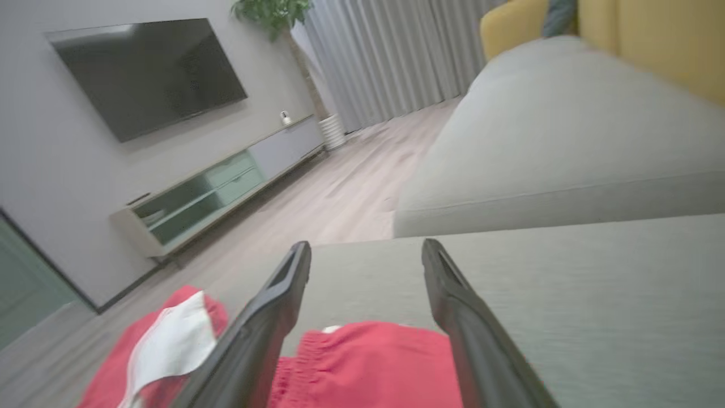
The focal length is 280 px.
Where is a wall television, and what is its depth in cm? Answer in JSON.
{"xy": [147, 73], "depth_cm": 197.3}
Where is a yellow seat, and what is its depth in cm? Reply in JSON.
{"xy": [651, 34], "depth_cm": 70.3}
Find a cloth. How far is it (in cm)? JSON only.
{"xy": [368, 362], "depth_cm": 16.7}
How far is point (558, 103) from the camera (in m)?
0.601
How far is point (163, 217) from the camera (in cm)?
189.3
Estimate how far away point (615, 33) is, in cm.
103.4
